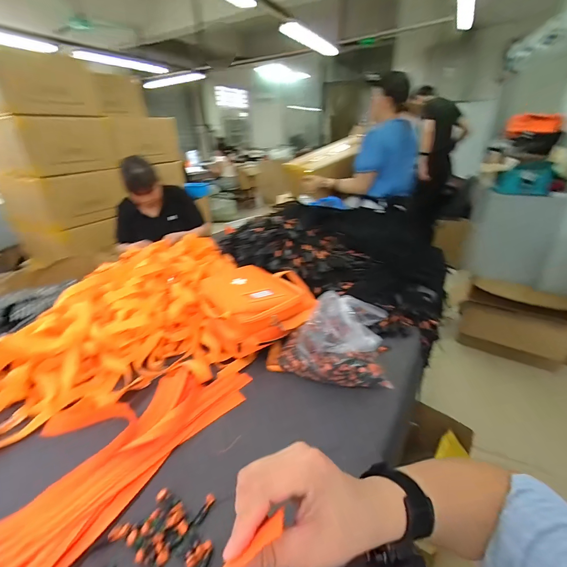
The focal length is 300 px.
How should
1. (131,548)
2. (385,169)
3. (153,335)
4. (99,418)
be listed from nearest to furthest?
(131,548)
(99,418)
(153,335)
(385,169)

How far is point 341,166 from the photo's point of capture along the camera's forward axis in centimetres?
145.8

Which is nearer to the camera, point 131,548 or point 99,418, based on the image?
point 131,548

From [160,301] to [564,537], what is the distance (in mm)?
805

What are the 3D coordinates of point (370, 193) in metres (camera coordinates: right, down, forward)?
(0.435, -0.454, 1.490)

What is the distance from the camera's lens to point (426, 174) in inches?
88.89

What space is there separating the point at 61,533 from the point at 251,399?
0.35 metres

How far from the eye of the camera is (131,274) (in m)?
0.86

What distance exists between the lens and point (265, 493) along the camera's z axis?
0.20 meters

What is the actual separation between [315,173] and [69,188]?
59.55 inches

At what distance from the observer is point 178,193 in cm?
151.9

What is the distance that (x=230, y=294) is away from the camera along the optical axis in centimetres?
81.1

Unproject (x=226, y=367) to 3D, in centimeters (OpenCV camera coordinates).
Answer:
(-13.6, 20.0, 70.9)

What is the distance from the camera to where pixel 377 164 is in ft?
4.57

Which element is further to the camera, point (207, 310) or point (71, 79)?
point (71, 79)

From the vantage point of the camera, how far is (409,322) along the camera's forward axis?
2.726 feet

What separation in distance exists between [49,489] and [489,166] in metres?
2.22

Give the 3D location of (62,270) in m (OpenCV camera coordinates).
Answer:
(-1.028, -0.061, 1.381)

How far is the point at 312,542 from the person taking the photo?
8.17 inches

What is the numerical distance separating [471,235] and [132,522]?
253.6cm

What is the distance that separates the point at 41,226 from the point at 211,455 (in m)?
2.06

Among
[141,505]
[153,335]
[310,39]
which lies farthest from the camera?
[310,39]
